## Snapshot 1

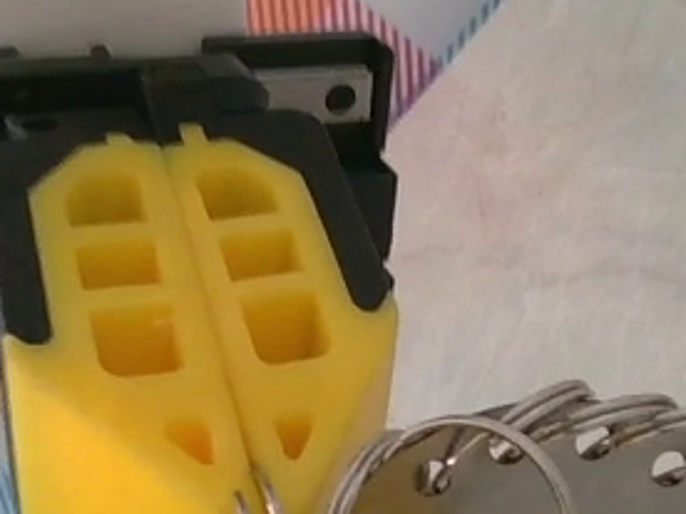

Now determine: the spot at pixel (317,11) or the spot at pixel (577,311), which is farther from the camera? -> spot at pixel (317,11)
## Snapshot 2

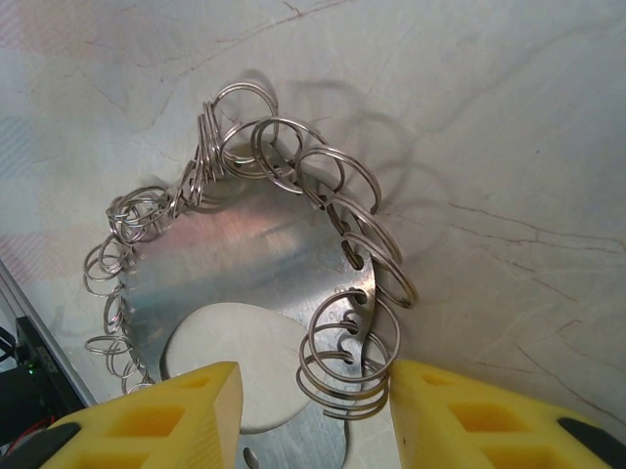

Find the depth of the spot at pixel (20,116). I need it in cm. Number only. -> 30.5
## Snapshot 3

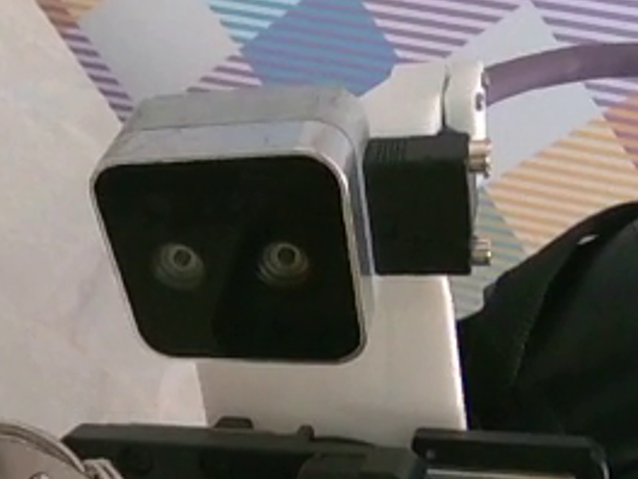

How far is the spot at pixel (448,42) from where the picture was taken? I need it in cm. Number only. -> 66.6
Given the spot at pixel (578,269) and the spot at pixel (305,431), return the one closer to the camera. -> spot at pixel (305,431)
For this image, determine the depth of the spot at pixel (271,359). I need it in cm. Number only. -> 16.3
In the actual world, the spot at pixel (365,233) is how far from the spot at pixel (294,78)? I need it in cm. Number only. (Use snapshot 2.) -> 4.7
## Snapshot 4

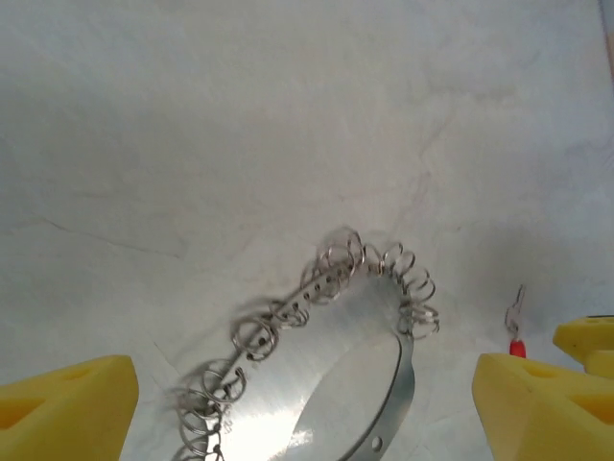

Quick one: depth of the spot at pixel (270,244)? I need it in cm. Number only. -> 21.7
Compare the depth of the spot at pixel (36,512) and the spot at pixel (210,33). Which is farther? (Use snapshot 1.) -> spot at pixel (210,33)
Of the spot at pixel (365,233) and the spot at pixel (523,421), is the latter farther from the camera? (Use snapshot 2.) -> No
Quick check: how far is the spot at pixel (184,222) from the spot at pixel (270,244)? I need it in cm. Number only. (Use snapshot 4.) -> 5.0
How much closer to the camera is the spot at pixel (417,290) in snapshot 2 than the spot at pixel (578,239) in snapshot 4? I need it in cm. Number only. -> 35.4
